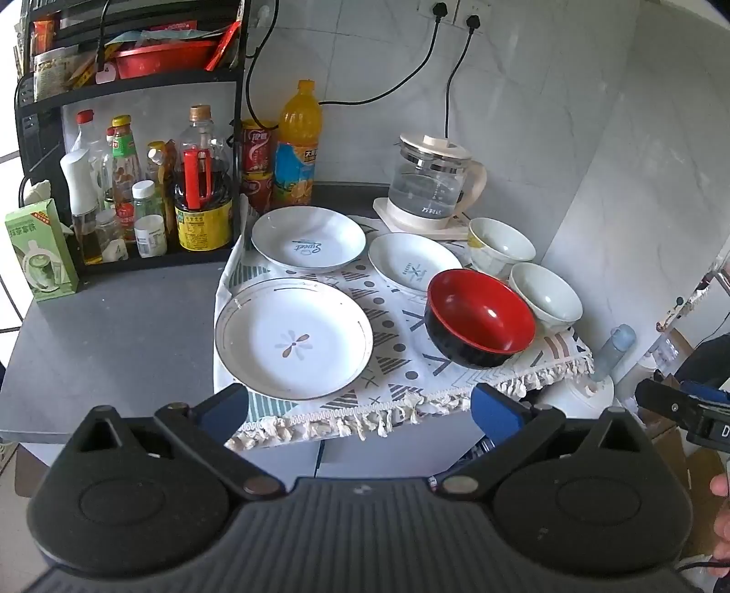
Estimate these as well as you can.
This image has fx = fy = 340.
Input: Which is the closer of the two, point (302, 16) or point (611, 169)?
Output: point (302, 16)
Input: How far from point (492, 88) is point (611, 169), in centimeters? A rough figure will do.
Output: 56 cm
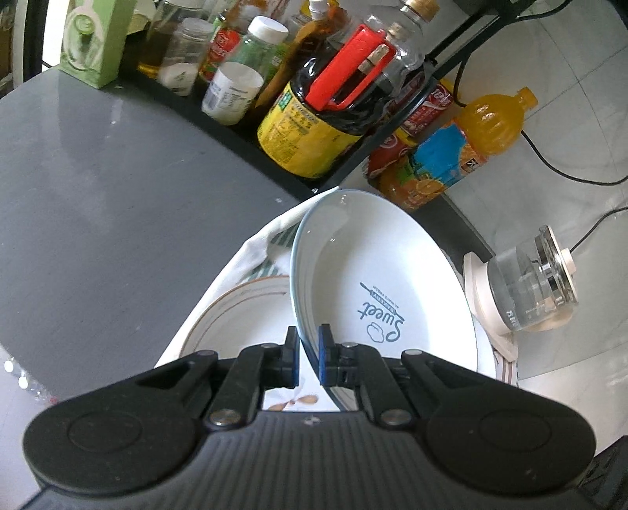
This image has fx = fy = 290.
Input: Which is the closer of the two, point (404, 38) or point (174, 120)?
Output: point (404, 38)
Input: How far from point (148, 331) is point (194, 29), in centimeters? A rough figure will do.
Output: 29 cm
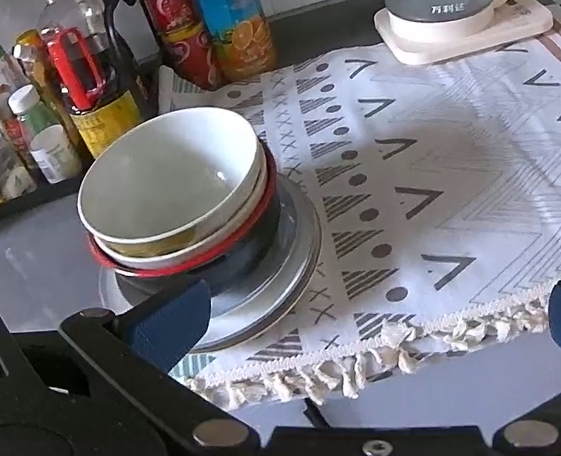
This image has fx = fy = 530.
Input: Which is the closer of the two, point (315, 377) or point (492, 138)?
Output: point (315, 377)
Input: How far from point (397, 273) is point (522, 329), in centimeters? A rough figure will do.
Output: 11 cm
